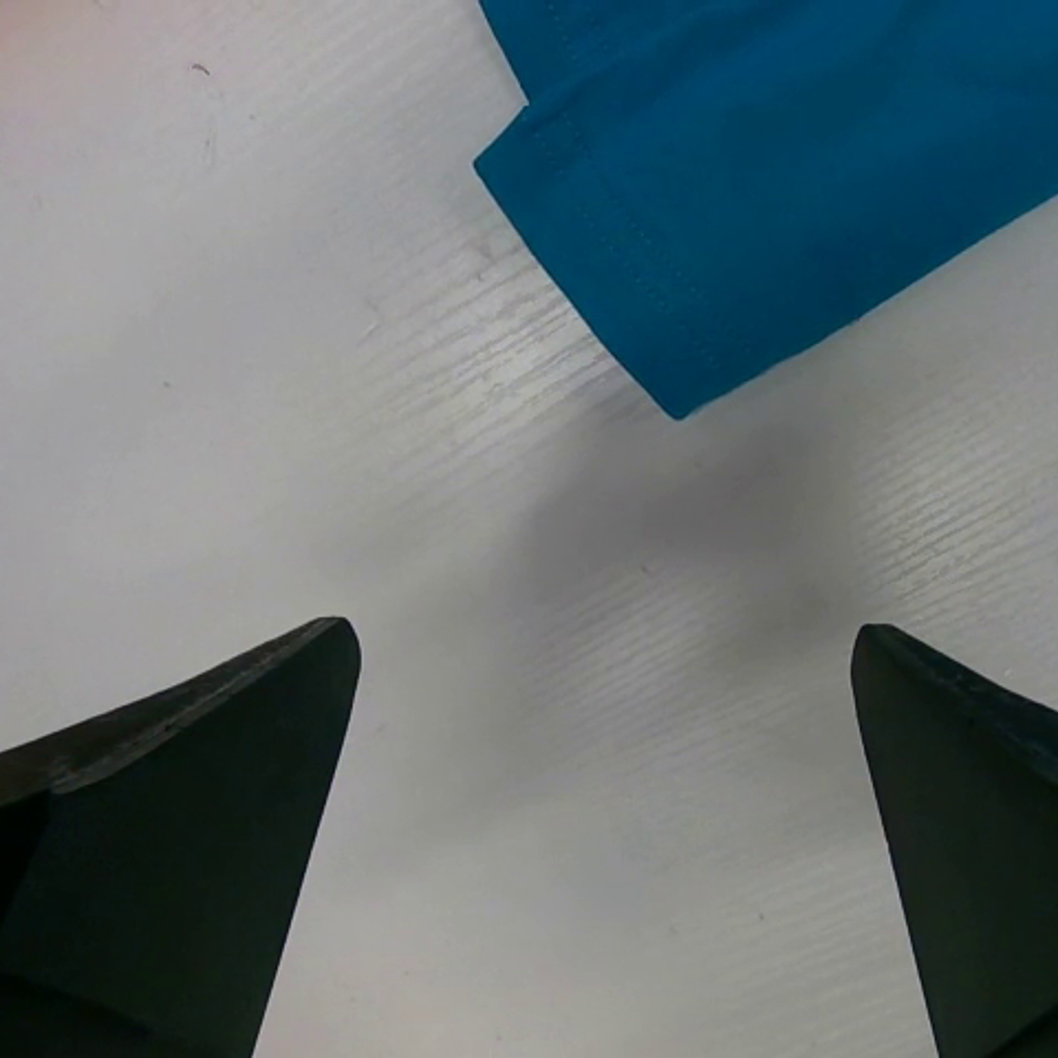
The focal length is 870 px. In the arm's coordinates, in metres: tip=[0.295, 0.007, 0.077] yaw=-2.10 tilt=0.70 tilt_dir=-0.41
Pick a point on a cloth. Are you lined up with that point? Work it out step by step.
Cloth: at (728, 175)
Where the gripper would land if lowered vertically: (639, 564)
Gap right in the picture ≈ 0.020 m
Gap up in the picture ≈ 0.087 m
Picture right, in the arm's axes = (cos(yaw), sin(yaw)) = (cos(-2.10), sin(-2.10)) = (-0.505, -0.863)
Picture up, in the arm's axes = (-sin(yaw), cos(yaw)) = (0.863, -0.505)
Move = gap right × picture right + gap up × picture up = 0.020 × (-0.505, -0.863) + 0.087 × (0.863, -0.505) = (0.065, -0.061) m
Target = tip + move = (0.295, 0.007) + (0.065, -0.061) = (0.360, -0.054) m
Length of the move = √(0.065² + (-0.061)²) = 0.089 m
Lined up (within 0.02 m)? 0.089 ≥ 0.02, so no
